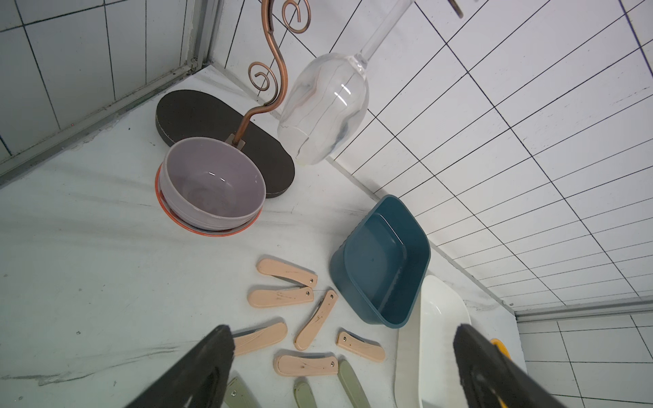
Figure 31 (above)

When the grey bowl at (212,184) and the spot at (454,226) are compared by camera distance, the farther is the spot at (454,226).
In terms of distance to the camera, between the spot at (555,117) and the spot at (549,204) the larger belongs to the spot at (549,204).
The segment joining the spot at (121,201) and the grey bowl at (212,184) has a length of 10 centimetres.
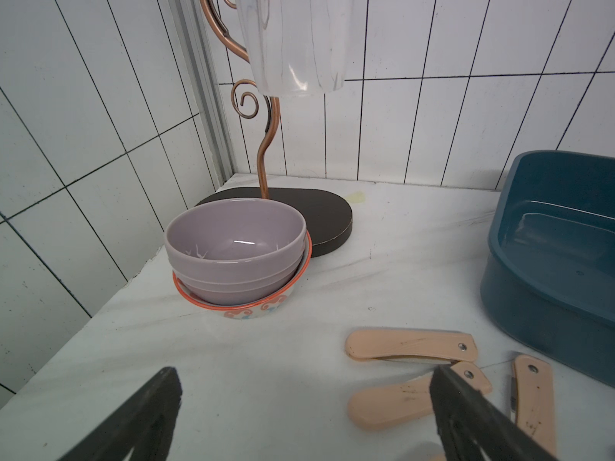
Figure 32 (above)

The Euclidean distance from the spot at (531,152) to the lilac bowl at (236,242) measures 34 centimetres.
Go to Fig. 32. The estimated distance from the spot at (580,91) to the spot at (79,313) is 63 centimetres.
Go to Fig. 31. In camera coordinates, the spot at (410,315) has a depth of 39 centimetres.
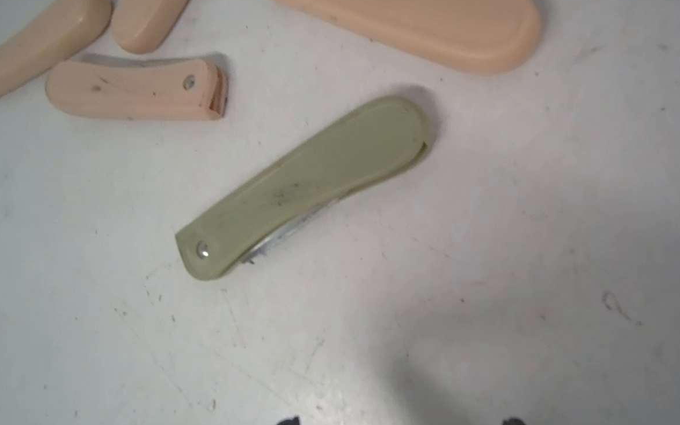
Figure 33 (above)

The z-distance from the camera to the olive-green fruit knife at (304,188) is 13 centimetres.
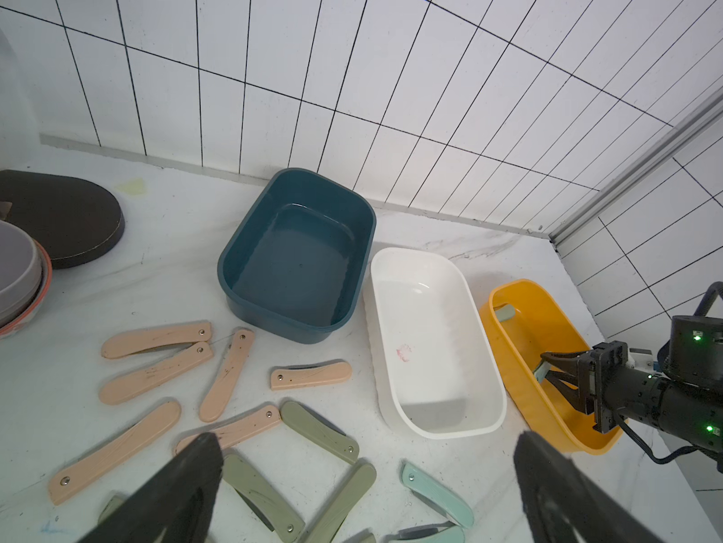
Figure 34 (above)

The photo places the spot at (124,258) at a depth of 36 centimetres.
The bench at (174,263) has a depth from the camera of 38 centimetres.
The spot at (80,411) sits 28 centimetres from the camera.
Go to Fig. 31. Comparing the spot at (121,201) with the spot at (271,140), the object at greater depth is the spot at (271,140).
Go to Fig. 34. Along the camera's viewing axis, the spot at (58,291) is 32 centimetres out.
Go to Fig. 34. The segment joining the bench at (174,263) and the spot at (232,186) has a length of 16 centimetres.
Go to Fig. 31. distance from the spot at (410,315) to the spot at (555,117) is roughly 40 centimetres
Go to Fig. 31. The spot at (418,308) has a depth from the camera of 42 centimetres.
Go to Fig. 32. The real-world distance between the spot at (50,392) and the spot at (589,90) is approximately 62 centimetres.
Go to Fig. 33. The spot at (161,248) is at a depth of 17 centimetres.
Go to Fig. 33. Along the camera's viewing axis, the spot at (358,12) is 12 centimetres out.
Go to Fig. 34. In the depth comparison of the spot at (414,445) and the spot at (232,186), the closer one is the spot at (414,445).
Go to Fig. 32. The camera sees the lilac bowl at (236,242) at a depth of 25 centimetres.
